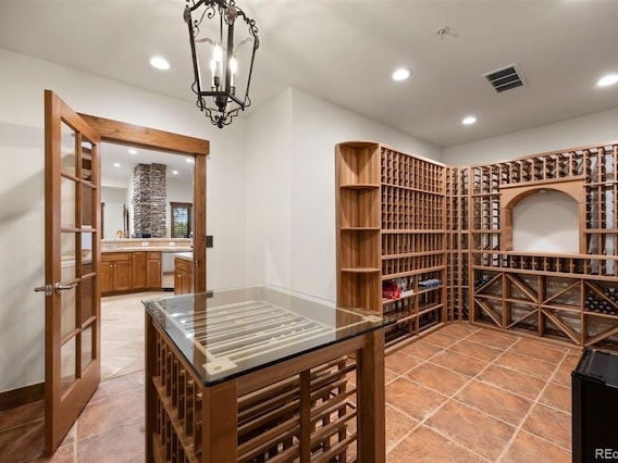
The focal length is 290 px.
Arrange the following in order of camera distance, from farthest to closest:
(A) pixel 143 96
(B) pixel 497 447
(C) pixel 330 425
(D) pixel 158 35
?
(A) pixel 143 96, (D) pixel 158 35, (B) pixel 497 447, (C) pixel 330 425

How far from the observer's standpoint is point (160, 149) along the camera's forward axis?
2876 mm

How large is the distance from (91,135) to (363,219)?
2.57 m

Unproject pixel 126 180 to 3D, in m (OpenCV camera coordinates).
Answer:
(-5.51, -1.53, 8.88)

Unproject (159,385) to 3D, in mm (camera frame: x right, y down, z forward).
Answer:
(-749, 774, 1466)

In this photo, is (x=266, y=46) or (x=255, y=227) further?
(x=255, y=227)

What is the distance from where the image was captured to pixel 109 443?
1.83 meters

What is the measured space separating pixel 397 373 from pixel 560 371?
4.99 feet

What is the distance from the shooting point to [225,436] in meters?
0.88

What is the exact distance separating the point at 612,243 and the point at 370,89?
317 cm

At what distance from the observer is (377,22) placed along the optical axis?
6.24ft

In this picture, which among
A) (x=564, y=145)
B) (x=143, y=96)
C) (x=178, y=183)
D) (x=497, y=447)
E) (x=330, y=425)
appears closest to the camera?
(x=330, y=425)

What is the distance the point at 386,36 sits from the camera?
2.04 meters

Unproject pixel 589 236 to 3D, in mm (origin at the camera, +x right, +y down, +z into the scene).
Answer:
(3168, 55, 3138)

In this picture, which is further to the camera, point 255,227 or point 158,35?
point 255,227

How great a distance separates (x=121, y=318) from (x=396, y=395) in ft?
13.3

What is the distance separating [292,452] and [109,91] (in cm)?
307

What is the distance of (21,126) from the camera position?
2247 millimetres

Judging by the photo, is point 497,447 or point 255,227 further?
point 255,227

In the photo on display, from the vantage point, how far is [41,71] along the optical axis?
233 centimetres

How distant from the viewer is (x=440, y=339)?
3450mm

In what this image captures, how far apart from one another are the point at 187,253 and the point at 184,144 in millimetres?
2560

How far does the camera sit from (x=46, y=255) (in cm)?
173
